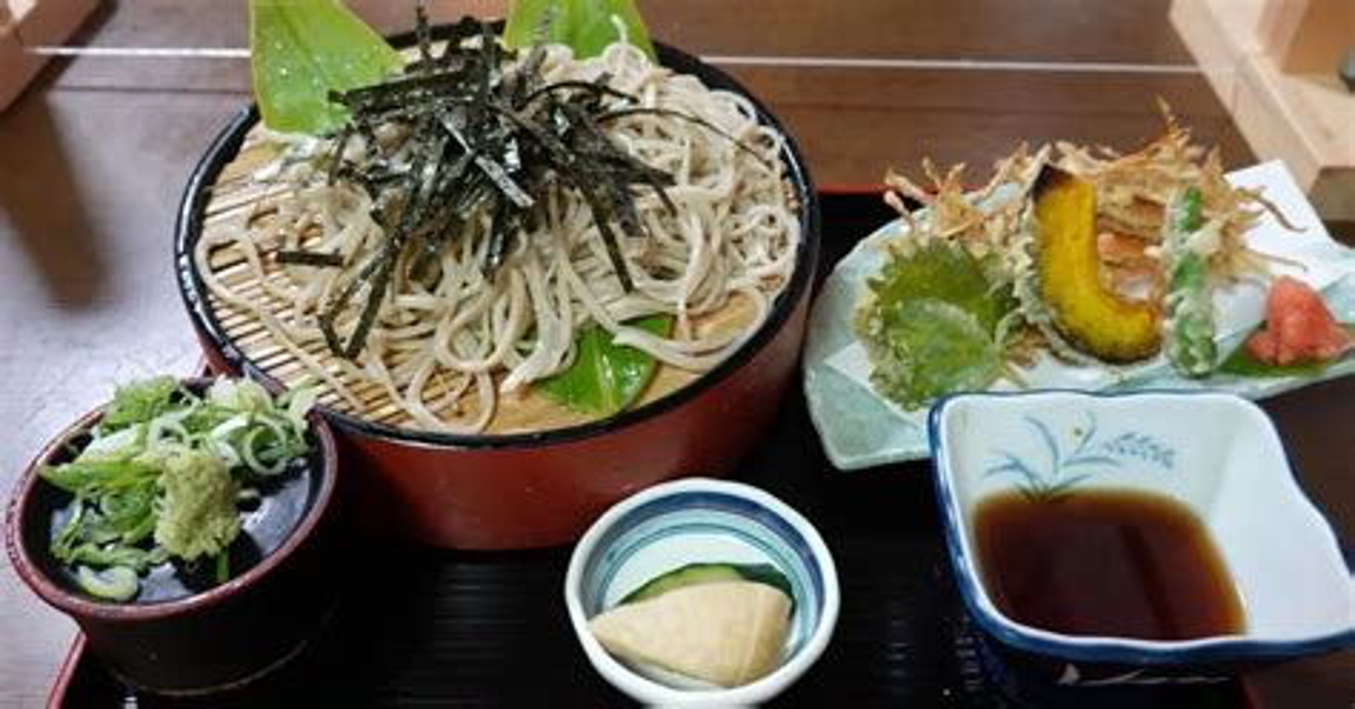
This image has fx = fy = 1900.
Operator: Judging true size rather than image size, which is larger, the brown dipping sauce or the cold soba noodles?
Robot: the cold soba noodles
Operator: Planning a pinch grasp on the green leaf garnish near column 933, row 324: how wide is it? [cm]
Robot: 5.9 cm
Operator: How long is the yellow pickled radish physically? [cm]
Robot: 5.8 cm
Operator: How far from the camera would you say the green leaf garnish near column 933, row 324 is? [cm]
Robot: 68.2 cm
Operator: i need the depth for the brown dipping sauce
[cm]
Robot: 60.3 cm
